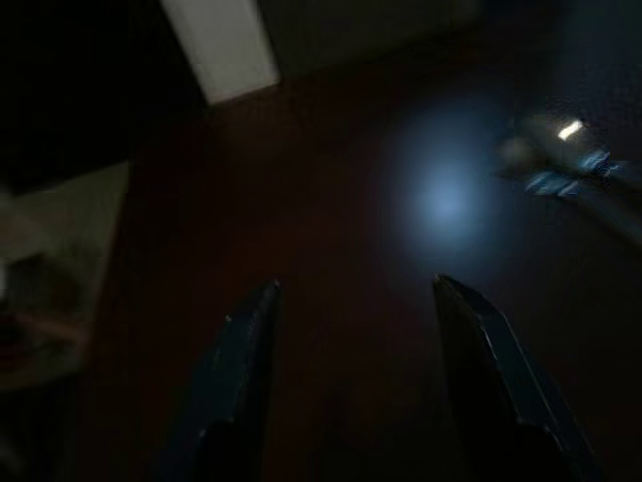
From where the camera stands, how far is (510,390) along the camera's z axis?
0.229ft

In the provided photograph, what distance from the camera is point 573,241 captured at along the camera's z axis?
10.14 inches

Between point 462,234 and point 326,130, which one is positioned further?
point 326,130

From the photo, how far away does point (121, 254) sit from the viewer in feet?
1.234

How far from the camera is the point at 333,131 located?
0.434 meters

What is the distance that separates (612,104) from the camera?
1.137 feet

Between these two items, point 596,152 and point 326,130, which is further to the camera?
point 326,130

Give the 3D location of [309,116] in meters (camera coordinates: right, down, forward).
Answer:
(-0.016, -0.140, 0.470)

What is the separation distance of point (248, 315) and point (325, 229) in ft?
0.781

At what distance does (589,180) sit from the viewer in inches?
11.37

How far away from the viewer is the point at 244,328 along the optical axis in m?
0.086

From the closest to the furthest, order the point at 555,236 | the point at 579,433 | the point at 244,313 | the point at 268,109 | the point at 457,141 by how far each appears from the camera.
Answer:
the point at 579,433, the point at 244,313, the point at 555,236, the point at 457,141, the point at 268,109

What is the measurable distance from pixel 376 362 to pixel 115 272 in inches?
9.84

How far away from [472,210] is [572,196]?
67 millimetres

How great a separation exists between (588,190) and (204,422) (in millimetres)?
305

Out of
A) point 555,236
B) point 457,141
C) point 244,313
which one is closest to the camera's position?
point 244,313

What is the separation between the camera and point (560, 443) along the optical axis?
0.203ft

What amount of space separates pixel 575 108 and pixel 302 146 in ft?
0.832

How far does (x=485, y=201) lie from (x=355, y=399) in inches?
6.82

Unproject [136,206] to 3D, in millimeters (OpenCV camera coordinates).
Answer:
(-196, -35, 430)

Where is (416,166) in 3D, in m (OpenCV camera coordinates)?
(0.081, -0.063, 0.354)

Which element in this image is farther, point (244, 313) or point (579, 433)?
point (244, 313)

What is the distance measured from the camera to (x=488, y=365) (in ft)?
0.252
